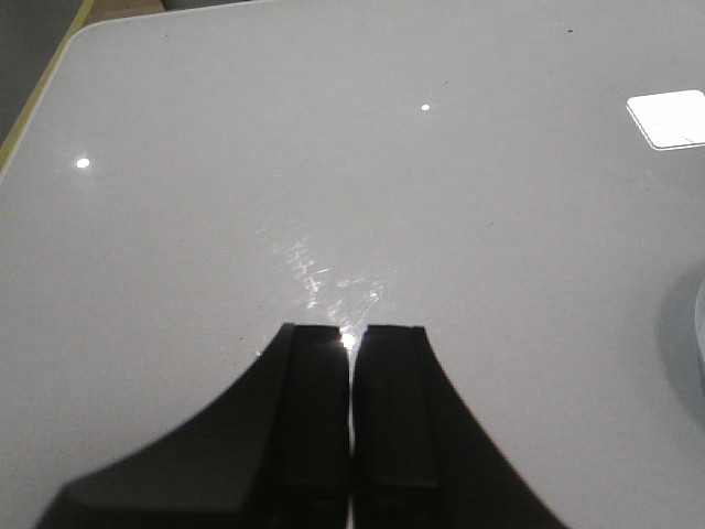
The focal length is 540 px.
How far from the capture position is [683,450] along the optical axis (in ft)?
1.046

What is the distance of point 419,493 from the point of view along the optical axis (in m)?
0.071

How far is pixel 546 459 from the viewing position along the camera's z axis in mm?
324

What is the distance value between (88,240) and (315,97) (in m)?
0.271

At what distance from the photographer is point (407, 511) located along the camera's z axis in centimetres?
7.1

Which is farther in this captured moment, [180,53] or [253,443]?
[180,53]

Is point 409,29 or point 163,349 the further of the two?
point 409,29

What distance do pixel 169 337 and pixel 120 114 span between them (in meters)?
0.321

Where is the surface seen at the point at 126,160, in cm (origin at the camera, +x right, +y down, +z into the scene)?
(-23.3, -8.2, 55.7)

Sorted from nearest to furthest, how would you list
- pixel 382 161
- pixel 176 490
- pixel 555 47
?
pixel 176 490 → pixel 382 161 → pixel 555 47

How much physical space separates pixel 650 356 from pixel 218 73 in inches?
21.01

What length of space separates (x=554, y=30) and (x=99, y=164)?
1.709 ft

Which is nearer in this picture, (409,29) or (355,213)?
(355,213)

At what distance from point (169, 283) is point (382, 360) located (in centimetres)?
37.7

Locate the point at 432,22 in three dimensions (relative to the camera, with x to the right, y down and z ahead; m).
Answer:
(0.097, -0.266, 0.665)

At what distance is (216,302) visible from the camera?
1.400 ft

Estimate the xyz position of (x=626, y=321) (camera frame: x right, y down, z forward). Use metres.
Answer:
(0.189, 0.056, 0.376)

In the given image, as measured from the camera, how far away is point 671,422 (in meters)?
0.330

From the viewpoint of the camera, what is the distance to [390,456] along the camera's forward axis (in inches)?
3.01

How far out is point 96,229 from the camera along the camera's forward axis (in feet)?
1.627

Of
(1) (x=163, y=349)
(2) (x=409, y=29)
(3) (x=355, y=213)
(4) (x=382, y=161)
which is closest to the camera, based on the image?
(1) (x=163, y=349)

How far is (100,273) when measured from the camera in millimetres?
460

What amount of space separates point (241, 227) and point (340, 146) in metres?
0.132
